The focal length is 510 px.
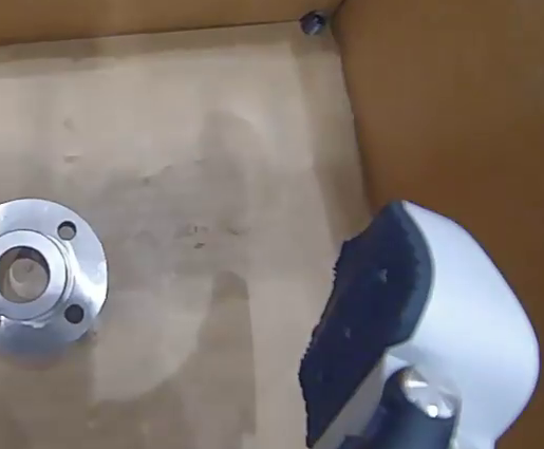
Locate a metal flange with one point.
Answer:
(31, 292)

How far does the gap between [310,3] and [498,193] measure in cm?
10.0

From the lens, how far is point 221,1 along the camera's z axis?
186mm

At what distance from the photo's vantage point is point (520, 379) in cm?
8.5

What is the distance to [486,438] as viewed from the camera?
8.6cm

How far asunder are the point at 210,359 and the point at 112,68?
11.6cm

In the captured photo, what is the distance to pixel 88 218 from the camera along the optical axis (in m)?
0.178

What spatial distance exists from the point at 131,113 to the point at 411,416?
0.487 feet

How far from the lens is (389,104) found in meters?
0.191

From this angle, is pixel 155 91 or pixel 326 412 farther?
pixel 155 91

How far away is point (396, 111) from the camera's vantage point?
18.8 centimetres

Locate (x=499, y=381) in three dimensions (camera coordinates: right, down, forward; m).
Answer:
(0.031, 0.022, 0.085)

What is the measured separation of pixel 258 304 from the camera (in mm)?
192

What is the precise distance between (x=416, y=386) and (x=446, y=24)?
0.380 feet

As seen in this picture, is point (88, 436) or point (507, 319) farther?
point (88, 436)

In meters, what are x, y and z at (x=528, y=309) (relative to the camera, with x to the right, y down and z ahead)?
(0.060, 0.021, 0.147)

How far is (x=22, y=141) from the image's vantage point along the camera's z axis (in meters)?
0.175

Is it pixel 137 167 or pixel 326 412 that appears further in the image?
pixel 137 167
